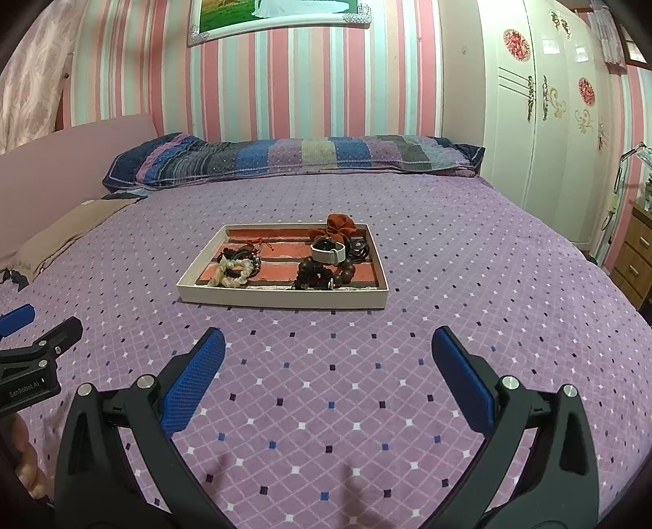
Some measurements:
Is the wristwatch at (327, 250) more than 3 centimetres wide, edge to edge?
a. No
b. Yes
b. Yes
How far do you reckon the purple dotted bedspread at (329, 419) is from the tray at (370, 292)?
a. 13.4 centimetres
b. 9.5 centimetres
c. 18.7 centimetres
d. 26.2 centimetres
c. 18.7 centimetres
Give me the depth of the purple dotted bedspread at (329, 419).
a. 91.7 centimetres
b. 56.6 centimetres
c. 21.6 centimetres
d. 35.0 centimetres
c. 21.6 centimetres
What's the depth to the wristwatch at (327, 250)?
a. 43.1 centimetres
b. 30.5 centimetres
a. 43.1 centimetres
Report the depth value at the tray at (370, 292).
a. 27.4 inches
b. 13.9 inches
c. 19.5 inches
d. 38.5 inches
b. 13.9 inches
